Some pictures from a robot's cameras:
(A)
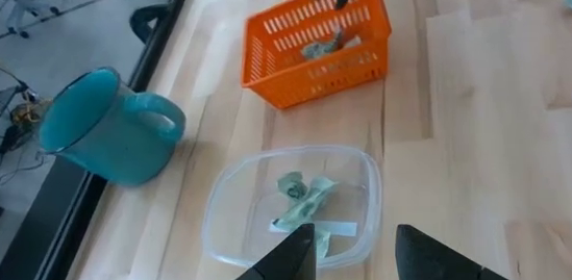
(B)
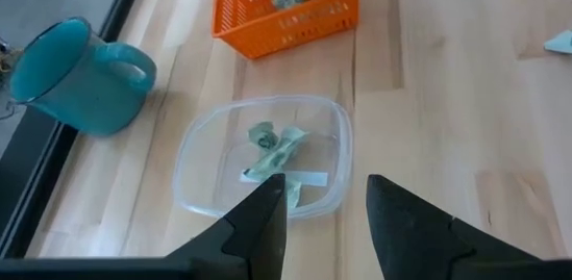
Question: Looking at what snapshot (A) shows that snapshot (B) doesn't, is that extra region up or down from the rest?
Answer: up

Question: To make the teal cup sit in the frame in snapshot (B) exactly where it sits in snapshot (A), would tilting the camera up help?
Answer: yes

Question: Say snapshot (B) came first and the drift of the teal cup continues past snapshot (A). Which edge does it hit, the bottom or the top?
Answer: the bottom

